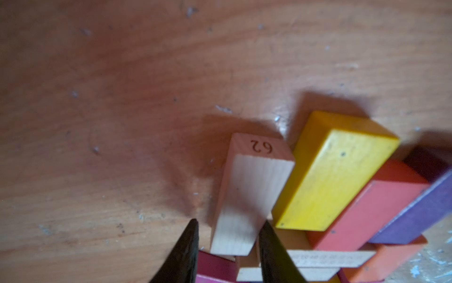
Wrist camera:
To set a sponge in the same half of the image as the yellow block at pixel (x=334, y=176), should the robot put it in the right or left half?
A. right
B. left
A
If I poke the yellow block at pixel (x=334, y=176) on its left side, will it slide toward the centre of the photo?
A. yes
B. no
B
